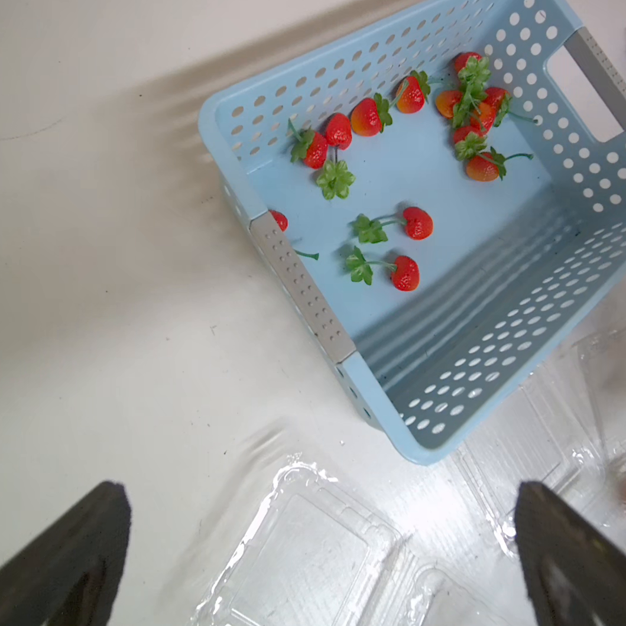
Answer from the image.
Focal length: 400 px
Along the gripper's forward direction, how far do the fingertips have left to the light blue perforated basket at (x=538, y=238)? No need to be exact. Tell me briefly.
Estimated 258 millimetres.
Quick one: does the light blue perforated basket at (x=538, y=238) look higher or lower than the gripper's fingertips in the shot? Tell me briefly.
The light blue perforated basket at (x=538, y=238) is higher in the shot.
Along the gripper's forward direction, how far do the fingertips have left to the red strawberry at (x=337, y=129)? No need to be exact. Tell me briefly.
Estimated 250 millimetres.
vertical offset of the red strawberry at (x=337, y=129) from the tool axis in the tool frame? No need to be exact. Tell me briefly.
Shift 46 millimetres up to line up.
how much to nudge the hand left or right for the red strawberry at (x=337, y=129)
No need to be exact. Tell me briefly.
11 millimetres right or so.
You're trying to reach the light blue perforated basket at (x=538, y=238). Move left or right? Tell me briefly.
From what I can see, right.
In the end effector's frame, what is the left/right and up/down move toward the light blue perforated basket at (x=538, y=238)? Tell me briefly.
Move 187 millimetres right and 40 millimetres down.
